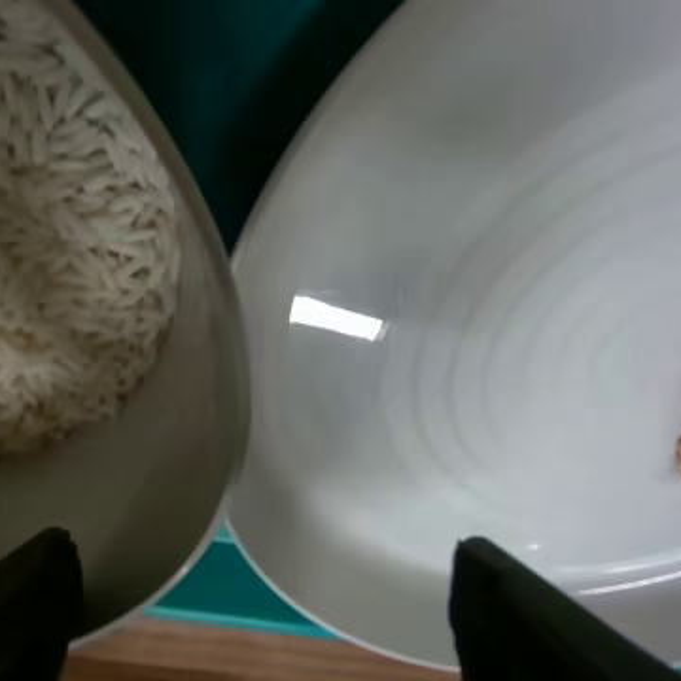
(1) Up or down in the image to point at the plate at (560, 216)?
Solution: Up.
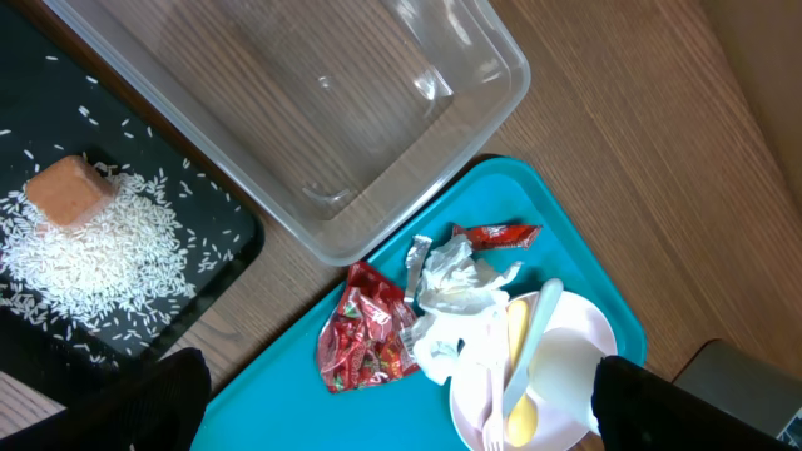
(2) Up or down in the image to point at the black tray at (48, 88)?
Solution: Up.
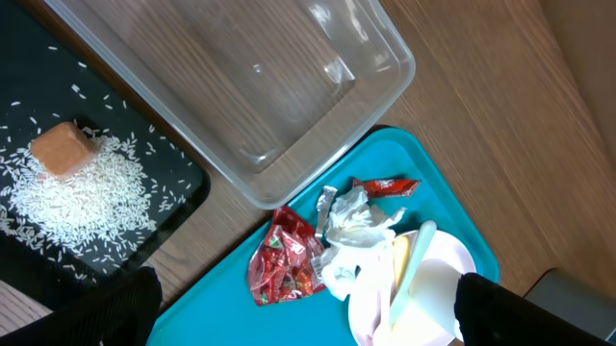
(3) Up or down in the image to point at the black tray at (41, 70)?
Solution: Up.
